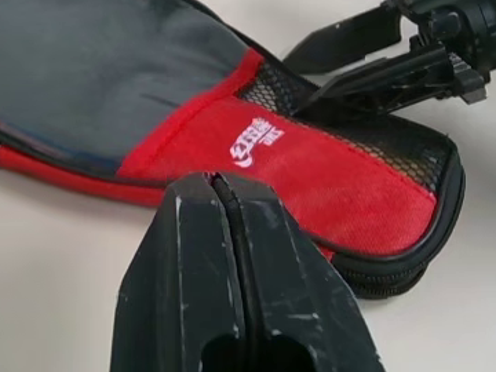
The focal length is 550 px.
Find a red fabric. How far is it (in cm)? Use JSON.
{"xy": [346, 196], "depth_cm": 23.0}
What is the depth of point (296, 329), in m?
0.060
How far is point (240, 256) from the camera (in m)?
0.068
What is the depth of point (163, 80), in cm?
27.8
